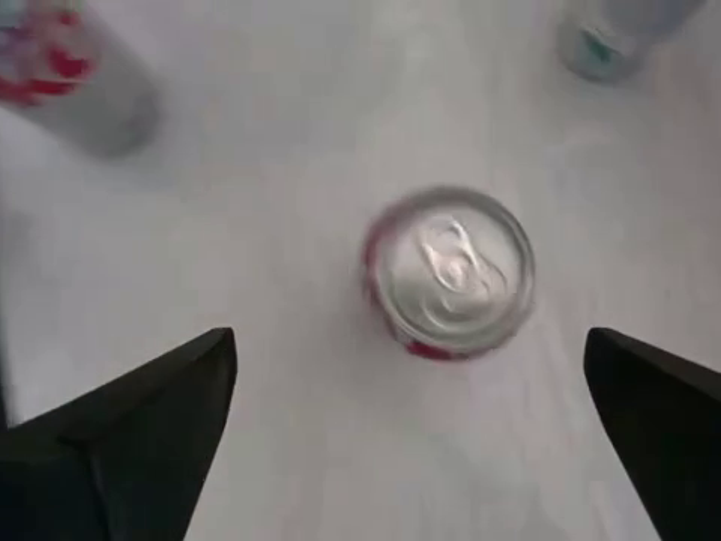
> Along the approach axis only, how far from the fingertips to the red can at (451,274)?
5.7 cm
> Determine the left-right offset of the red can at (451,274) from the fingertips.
Right by 1.6 cm
